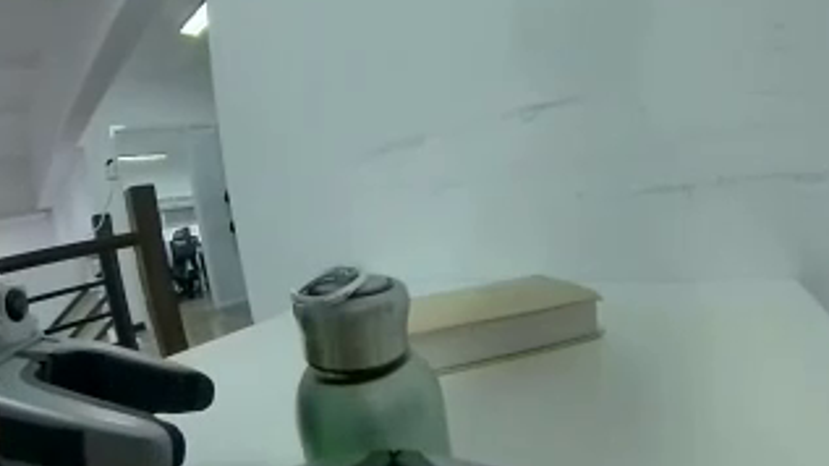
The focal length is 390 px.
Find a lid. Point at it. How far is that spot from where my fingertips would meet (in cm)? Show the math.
Where the fingertips would meet: at (370, 445), depth ≈ 10.7 cm
Lid: at (354, 318), depth ≈ 15.6 cm
Forward = object depth − fingertip depth = 15.6 − 10.7 = 4.9 cm
Right of the fingertips ≈ -0.9 cm
Down from the fingertips ≈ -3.0 cm
Straight-line distance = √(forward² + right² + down²) = √(4.9² + (-0.9)² + (-3.0)²) = 5.8 cm
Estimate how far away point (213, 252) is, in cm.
454.5
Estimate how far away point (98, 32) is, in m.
1.82
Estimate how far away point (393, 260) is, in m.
0.84
